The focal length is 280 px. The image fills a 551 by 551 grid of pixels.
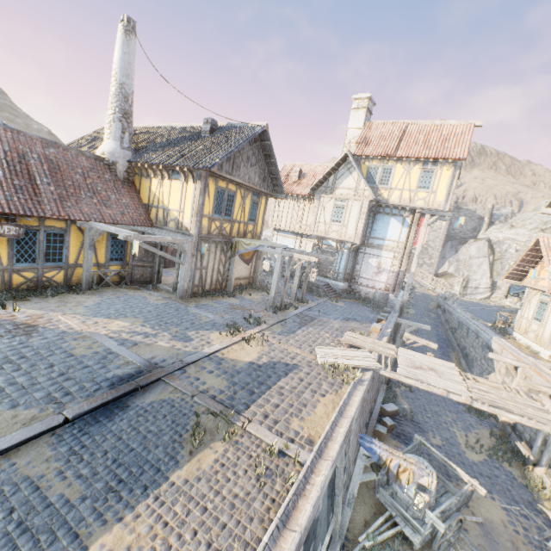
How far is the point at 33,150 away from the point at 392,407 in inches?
716

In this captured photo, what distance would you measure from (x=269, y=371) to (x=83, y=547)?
5154mm

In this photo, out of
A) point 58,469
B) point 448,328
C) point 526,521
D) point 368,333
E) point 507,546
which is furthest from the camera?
point 448,328

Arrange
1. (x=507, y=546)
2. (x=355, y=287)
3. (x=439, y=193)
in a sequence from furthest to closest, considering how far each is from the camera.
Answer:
(x=355, y=287)
(x=439, y=193)
(x=507, y=546)

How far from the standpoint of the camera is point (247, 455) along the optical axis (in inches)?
197

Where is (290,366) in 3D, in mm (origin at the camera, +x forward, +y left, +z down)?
(8469, -463, 2792)

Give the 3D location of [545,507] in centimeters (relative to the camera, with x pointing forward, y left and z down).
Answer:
(888, -870, 748)

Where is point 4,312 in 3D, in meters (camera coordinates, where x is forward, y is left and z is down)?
(8.52, 8.38, 1.13)

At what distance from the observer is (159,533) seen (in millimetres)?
3553

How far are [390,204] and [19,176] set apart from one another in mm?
19155

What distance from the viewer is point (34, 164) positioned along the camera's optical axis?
33.6ft

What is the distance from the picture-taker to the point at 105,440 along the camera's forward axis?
4750mm

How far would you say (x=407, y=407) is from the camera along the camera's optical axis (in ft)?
44.0

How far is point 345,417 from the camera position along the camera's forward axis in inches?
254

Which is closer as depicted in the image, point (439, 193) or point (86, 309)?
point (86, 309)

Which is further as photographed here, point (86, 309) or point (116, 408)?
point (86, 309)

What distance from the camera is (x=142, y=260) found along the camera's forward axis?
13430 millimetres

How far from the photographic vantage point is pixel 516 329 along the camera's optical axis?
17422 mm

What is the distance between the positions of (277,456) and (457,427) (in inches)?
462

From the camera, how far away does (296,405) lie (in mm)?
6641

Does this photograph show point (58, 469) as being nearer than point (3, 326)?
Yes

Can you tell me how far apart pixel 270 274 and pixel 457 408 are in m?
15.5

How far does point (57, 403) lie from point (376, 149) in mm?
20787
